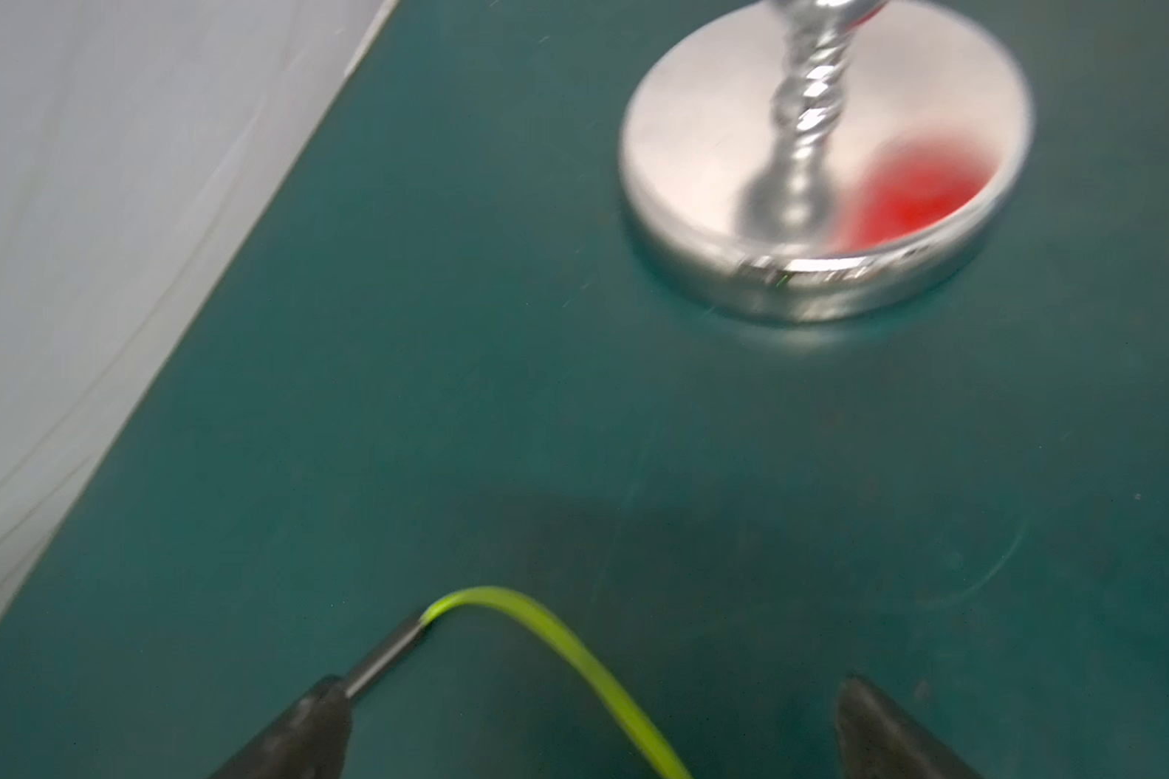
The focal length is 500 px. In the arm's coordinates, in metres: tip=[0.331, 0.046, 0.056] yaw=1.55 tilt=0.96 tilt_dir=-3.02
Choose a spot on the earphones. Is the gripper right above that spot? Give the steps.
Earphones: at (502, 592)
Going straight down, the gripper lands at: (624, 706)
Gap right in the image ≈ -0.039 m
Gap up in the image ≈ 0.030 m
Image right, in the arm's axes = (cos(yaw), sin(yaw)) = (cos(1.55), sin(1.55)) = (0.021, 1.000)
Image up, in the arm's axes = (-sin(yaw), cos(yaw)) = (-1.000, 0.021)
Move = gap right · image right + gap up · image up = -0.039 · (0.021, 1.000) + 0.030 · (-1.000, 0.021) = (-0.031, -0.038) m
Target = tip + move = (0.331, 0.046) + (-0.031, -0.038) = (0.300, 0.008) m
Distance to move = √((-0.031)² + (-0.038)²) = 0.049 m
Lined up (within 0.02 m)? 0.049 ≥ 0.02, so no
